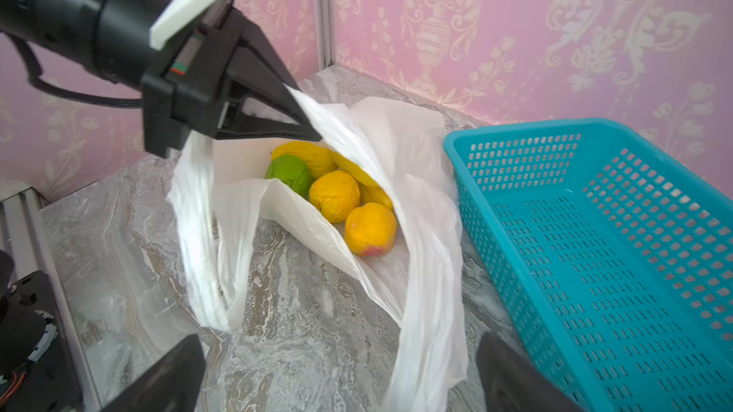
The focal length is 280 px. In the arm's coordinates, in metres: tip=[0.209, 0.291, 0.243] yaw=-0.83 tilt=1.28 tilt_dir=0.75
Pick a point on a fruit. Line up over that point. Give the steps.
Fruit: pixel (334, 195)
Going straight down, the gripper lands: below the picture
Error right in the picture ≈ -0.006 m
Error up in the picture ≈ 0.240 m
Picture right, in the arm's axes = (cos(yaw), sin(yaw)) = (cos(-0.83), sin(-0.83)) = (0.675, -0.738)
Picture up, in the arm's axes = (-sin(yaw), cos(yaw)) = (0.738, 0.675)
Move = error right * picture right + error up * picture up = -0.006 * (0.675, -0.738) + 0.240 * (0.738, 0.675) = (0.173, 0.166) m
Goal = tip + move = (0.209, 0.291) + (0.173, 0.166) = (0.382, 0.457) m
Distance to move = sqrt(0.173^2 + 0.166^2) = 0.240 m
Already lined up (within 0.02 m)? 0.240 >= 0.02, so no
